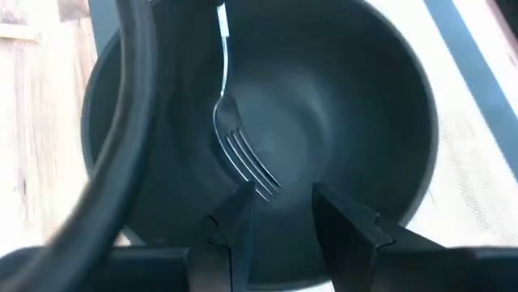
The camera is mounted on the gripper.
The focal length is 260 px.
TCP move to the dark bowl located at (388,105) (L/R, U/D, F/B) (cm)	right: 6.1 / up: 2.7 / forward: 4.8
end effector lateral offset to the fork located at (239,150) (cm)	left: 2.4
TCP to the fork located at (239,150) along tool axis (cm)	6.5
